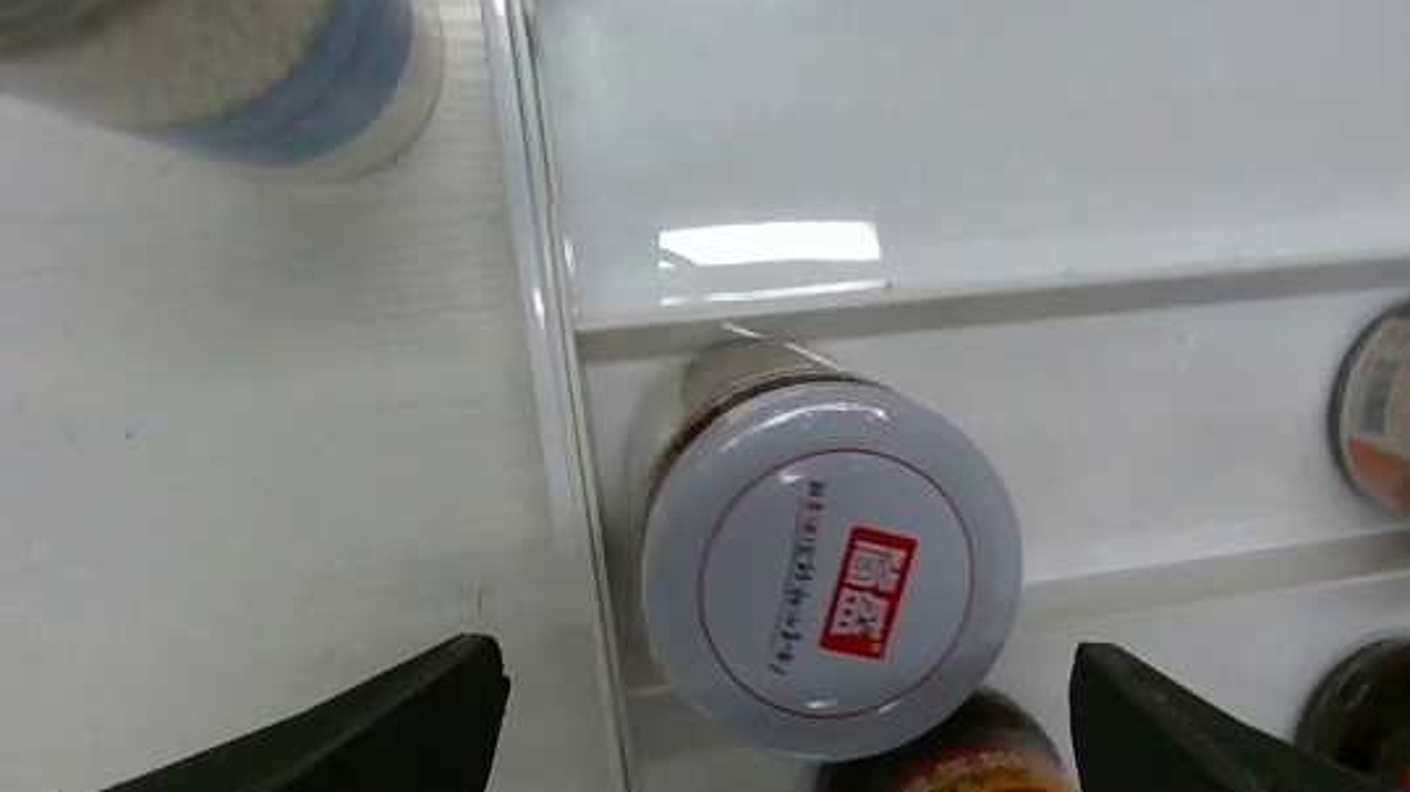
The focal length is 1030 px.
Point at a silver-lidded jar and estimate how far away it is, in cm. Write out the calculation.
Pixel: (827, 537)
Endpoints: (726, 726), (893, 392)
Size in the image = sqrt((893 - 726)^2 + (726 - 392)^2) = 373 px
True size ≈ 5.9 cm
Distance from the camera = focal length * true size / size in the image = 1030 * 5.9 / 373 = 16.3 cm
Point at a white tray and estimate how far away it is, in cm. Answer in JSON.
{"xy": [1089, 179], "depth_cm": 25.0}
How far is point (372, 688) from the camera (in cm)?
12.1
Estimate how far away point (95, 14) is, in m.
0.099
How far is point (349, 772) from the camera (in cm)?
10.4
